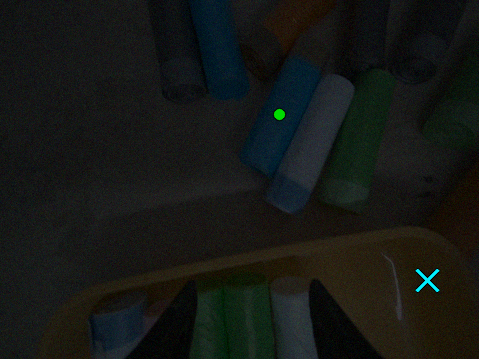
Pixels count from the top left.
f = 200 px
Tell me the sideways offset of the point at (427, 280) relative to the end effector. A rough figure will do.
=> 7 inches to the right
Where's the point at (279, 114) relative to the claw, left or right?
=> Right
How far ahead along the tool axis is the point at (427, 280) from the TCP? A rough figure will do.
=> 3 inches
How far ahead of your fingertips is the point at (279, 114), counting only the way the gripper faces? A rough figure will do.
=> 6 inches
